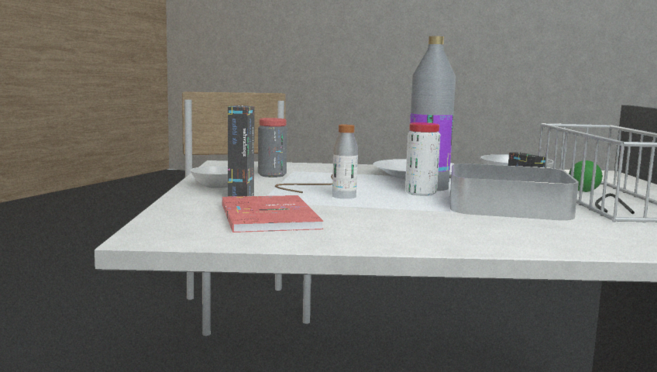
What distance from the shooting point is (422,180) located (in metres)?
1.225

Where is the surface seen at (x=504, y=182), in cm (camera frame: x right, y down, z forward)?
(29.8, -0.6, 106.4)

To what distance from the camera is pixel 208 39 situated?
5.540m

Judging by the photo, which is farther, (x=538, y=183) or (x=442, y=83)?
(x=442, y=83)

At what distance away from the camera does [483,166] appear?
1.248 m

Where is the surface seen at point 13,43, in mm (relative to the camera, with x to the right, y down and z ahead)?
(-2137, -970, 4275)

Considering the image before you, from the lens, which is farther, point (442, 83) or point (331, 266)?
point (442, 83)

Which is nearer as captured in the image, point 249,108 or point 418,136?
point 249,108

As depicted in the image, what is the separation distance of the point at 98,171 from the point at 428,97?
14.322 ft

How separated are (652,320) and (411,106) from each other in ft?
2.507

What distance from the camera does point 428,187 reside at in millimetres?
1228

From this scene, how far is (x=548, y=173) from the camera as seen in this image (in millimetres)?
1226

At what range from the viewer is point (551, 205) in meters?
1.057

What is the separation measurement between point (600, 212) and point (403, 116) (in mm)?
3866

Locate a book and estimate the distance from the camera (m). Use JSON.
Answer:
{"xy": [270, 214], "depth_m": 0.985}

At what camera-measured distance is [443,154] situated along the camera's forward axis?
128.4 cm

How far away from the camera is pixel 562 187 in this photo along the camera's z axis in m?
1.049

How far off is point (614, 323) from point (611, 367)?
0.385ft
